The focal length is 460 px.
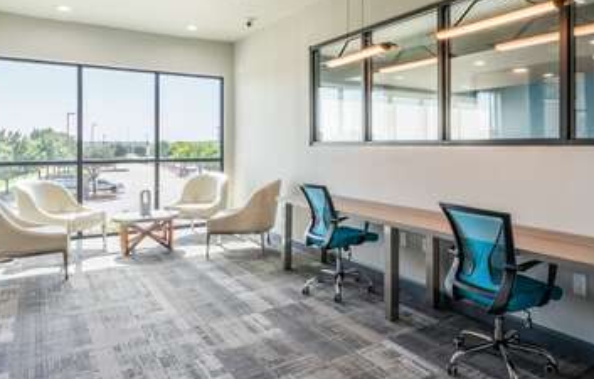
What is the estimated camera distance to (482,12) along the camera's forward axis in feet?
11.6

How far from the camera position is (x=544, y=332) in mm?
3118

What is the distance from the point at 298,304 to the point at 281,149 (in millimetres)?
2874

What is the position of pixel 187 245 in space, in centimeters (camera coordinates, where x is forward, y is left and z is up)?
(685, 146, -74)

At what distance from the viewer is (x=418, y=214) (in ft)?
12.9

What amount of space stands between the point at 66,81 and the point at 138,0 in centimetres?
203

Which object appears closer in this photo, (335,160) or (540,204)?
(540,204)

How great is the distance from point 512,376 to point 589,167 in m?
1.37

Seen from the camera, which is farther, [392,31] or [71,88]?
[71,88]

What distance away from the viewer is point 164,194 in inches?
315

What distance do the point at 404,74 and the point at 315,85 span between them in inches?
61.1

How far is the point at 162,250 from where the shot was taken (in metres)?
6.59

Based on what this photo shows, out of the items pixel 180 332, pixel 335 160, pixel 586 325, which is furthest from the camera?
pixel 335 160

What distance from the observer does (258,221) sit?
6.04m

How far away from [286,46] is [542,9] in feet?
13.8

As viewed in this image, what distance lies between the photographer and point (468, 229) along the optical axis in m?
2.77

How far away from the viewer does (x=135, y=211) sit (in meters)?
7.22

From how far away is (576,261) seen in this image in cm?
229

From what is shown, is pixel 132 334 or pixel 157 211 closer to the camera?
pixel 132 334

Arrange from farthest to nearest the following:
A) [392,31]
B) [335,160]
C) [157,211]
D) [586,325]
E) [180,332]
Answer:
[157,211], [335,160], [392,31], [180,332], [586,325]

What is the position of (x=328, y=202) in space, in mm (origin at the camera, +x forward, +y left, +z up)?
(4253, -316, -113)

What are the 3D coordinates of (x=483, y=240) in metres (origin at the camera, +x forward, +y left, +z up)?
(2.68, -1.13, -0.30)

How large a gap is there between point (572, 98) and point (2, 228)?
17.3 ft
